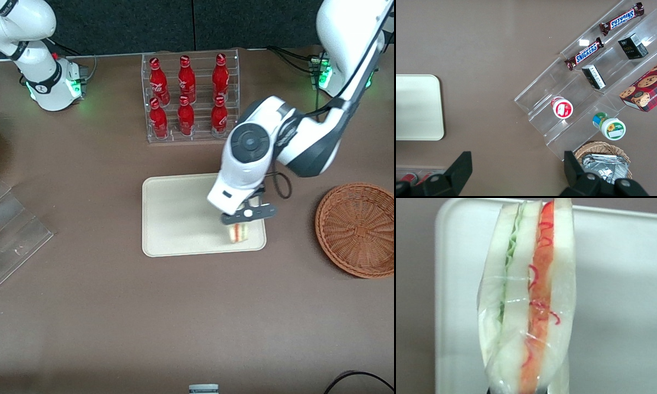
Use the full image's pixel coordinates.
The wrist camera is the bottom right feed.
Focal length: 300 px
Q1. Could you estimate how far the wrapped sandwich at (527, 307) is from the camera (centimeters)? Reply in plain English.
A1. That's 14.7 centimetres.

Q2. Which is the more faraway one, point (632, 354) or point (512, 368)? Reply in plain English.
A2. Point (632, 354) is deeper.

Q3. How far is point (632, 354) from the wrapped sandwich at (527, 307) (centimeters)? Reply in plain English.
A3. I get 23.5 centimetres.

